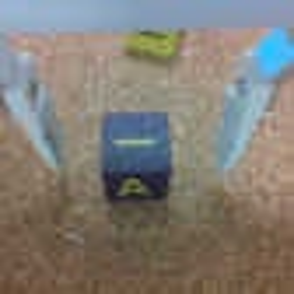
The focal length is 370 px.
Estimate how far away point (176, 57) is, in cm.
26.0
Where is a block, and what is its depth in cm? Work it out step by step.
Position in the image: (134, 145)
Opposite edges: (136, 113), (136, 197)
Span in the image = 197 - 113 = 84 px
Actual span ≈ 4.5 cm
Depth = focal length × actual span / span in the image = 370 × 4.5 / 84 = 19.8 cm
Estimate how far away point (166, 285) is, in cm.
18.7
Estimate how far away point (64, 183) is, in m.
0.212
